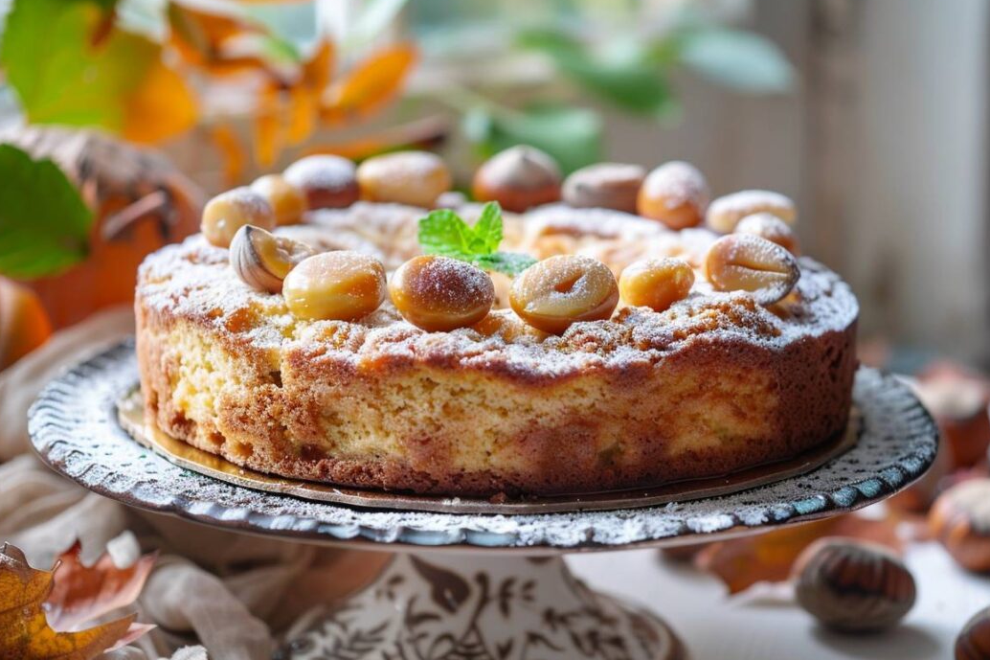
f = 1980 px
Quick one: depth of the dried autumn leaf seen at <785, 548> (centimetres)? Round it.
61 cm.

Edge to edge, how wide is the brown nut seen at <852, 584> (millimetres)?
26 mm.

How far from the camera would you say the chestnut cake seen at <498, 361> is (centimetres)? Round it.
48 cm.

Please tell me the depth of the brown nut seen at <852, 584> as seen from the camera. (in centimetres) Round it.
56 cm.

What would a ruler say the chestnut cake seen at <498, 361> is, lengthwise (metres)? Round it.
0.18 m.

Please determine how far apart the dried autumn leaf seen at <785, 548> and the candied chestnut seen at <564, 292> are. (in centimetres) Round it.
15 cm.

